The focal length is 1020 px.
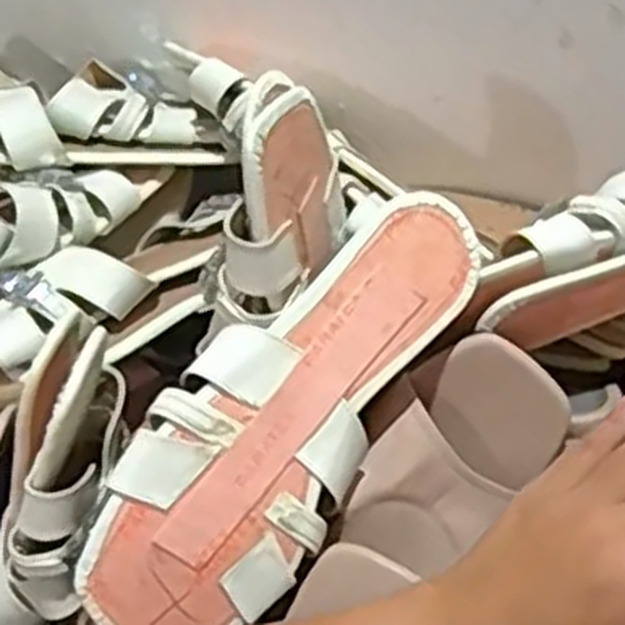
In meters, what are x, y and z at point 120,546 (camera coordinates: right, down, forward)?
(-0.079, 0.096, 0.425)

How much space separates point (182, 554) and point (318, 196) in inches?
6.48

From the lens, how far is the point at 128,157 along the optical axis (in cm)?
58.8

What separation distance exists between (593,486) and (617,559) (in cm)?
3.1

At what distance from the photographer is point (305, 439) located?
436 millimetres

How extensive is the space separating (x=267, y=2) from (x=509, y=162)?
0.570 ft

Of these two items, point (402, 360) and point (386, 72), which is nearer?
point (402, 360)

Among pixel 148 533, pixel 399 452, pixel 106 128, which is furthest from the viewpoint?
pixel 106 128

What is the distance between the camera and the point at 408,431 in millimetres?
480

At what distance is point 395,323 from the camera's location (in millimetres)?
445

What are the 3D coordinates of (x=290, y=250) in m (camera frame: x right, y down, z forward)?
(-0.009, -0.026, 0.430)

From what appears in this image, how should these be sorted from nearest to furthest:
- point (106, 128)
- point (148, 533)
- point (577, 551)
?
point (577, 551), point (148, 533), point (106, 128)

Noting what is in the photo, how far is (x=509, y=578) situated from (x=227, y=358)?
0.470 feet

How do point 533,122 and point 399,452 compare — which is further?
point 533,122

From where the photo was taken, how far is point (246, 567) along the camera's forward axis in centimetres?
43.3

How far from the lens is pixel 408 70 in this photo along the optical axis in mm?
594

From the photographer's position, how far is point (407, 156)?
0.65 m

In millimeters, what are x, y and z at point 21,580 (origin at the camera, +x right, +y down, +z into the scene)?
(-128, 118, 456)

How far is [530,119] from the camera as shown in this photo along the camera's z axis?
588 millimetres

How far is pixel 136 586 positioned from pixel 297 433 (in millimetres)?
92

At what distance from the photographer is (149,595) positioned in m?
0.43

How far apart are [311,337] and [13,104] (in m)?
0.24

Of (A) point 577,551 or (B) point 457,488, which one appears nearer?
(A) point 577,551
